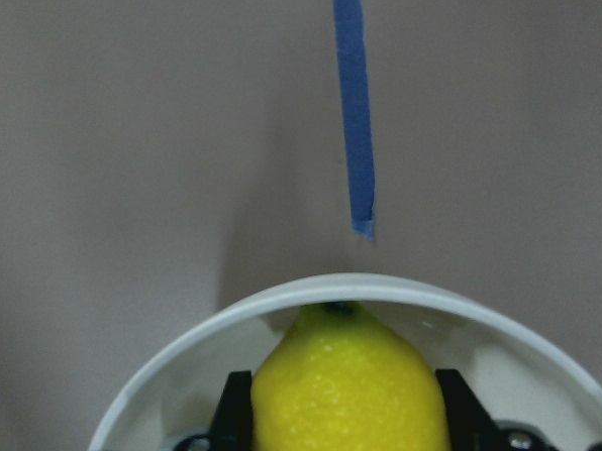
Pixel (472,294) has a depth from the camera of 17.9 cm.
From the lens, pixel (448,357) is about 18.3 cm away.
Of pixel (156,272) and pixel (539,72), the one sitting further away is pixel (156,272).
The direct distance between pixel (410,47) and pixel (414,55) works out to 0.3 cm.
